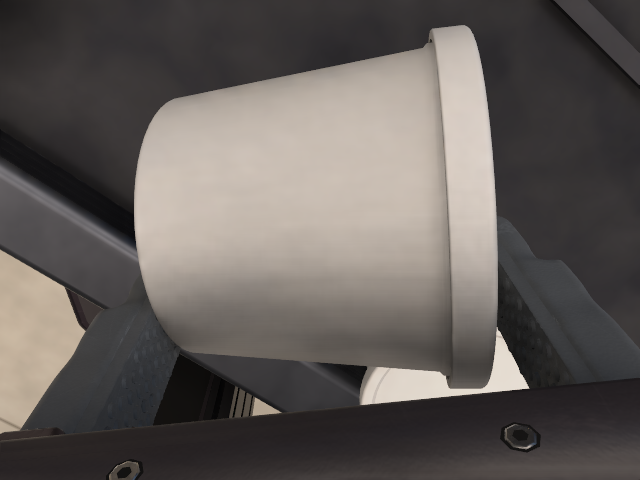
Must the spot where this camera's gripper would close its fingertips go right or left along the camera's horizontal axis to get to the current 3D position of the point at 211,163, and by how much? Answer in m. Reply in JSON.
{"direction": "left", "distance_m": 0.027}

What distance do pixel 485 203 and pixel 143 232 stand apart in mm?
75

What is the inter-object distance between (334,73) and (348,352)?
2.64 inches

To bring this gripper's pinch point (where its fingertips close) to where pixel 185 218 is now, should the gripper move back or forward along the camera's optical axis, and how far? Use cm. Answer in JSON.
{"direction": "back", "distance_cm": 4.2}

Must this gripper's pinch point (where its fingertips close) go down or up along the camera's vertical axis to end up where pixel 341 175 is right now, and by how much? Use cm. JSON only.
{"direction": "up", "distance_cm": 2.1}

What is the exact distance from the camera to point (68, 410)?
10.1cm

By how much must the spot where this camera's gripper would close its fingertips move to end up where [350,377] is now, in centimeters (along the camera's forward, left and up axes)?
(17.1, -1.6, -7.7)

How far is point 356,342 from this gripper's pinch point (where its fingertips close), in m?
0.042

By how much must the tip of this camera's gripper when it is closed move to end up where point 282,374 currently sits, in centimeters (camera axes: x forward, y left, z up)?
(16.3, 2.5, -7.4)

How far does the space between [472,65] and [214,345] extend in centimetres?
9.0

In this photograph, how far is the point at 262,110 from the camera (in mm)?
126

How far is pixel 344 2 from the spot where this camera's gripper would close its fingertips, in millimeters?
165

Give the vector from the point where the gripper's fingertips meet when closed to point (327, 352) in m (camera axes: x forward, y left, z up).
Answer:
(-0.032, 0.001, -0.020)

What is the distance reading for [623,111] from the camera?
0.294 metres

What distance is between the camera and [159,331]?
0.136 metres

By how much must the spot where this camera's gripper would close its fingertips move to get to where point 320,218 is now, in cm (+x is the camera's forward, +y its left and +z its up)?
(-5.0, 0.2, 1.2)

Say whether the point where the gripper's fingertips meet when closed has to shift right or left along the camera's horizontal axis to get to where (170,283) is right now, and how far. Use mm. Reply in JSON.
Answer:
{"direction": "left", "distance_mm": 37}

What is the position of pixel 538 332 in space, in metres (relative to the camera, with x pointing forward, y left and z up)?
(0.109, -0.044, -0.019)

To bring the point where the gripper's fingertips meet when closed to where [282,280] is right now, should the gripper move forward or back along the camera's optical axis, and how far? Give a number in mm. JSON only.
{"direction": "back", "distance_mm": 45}

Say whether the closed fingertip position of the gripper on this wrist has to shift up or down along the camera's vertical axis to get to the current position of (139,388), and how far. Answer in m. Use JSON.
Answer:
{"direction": "down", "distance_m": 0.025}
